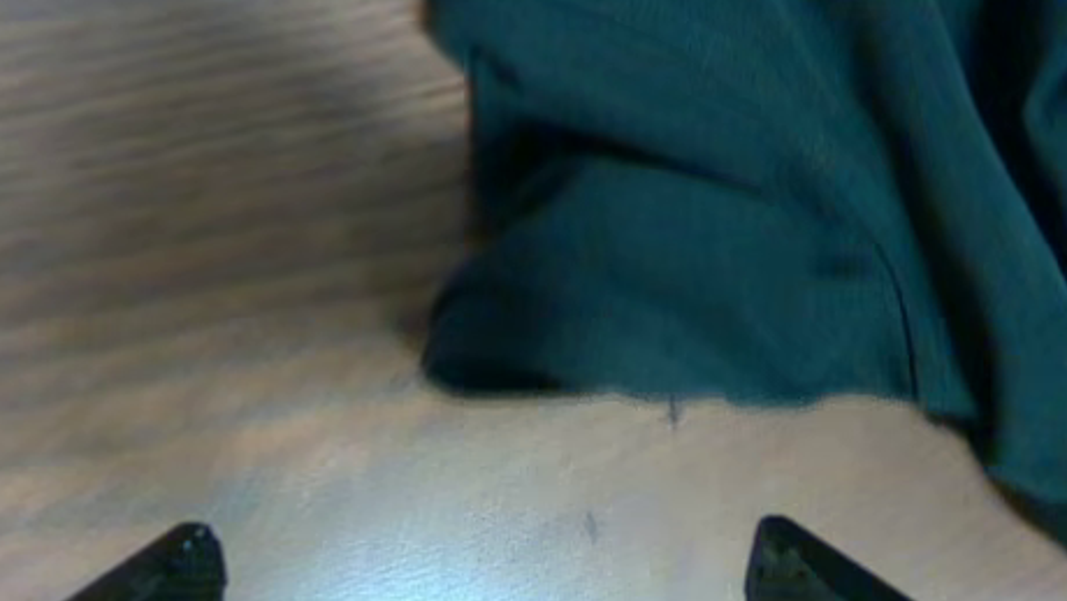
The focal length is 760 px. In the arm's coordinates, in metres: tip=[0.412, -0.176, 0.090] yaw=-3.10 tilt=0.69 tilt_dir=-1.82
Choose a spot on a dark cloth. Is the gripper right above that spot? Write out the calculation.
Dark cloth: pixel (838, 80)
Going straight down, the gripper lands at: (374, 500)
Offset right in the picture ≈ 0.117 m
Offset up in the picture ≈ 0.110 m
Picture right, in the arm's axes = (cos(yaw), sin(yaw)) = (cos(-3.10), sin(-3.10)) = (-0.999, -0.042)
Picture up, in the arm's axes = (-sin(yaw), cos(yaw)) = (0.042, -0.999)
Move = offset right × picture right + offset up × picture up = 0.117 × (-0.999, -0.042) + 0.110 × (0.042, -0.999) = (-0.112, -0.115) m
Goal = tip + move = (0.412, -0.176) + (-0.112, -0.115) = (0.300, -0.291) m
Length of the move = √((-0.112)² + (-0.115)²) = 0.161 m
Lined up (within 0.02 m)? 0.161 ≥ 0.02, so no
